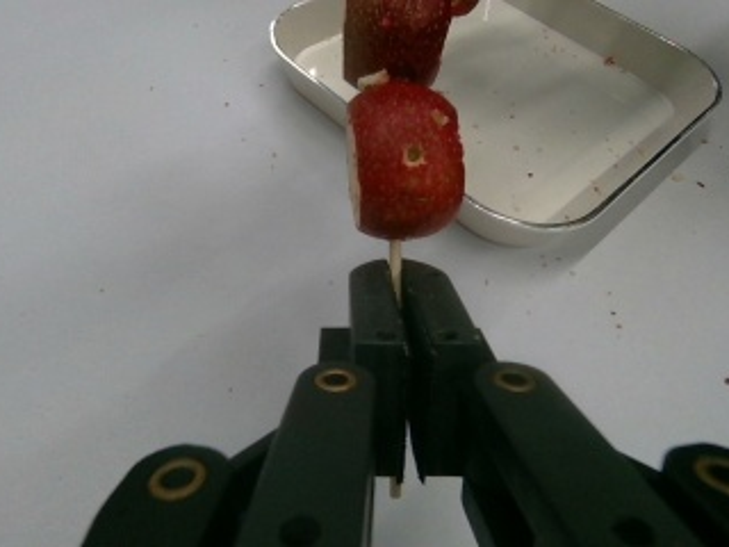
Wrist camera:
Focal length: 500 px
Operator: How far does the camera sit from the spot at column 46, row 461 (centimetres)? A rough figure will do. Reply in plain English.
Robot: The depth is 12 centimetres.
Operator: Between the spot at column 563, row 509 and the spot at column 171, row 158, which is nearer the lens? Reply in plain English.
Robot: The spot at column 563, row 509 is nearer the lens.
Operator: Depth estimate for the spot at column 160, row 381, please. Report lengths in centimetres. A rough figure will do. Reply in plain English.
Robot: It's roughly 13 centimetres from the lens.
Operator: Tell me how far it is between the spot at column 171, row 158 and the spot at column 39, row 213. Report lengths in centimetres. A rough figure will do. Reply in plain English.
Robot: It's about 5 centimetres.
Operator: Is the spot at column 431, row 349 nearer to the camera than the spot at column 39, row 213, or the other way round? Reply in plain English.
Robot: Pretty sure it's the spot at column 431, row 349.
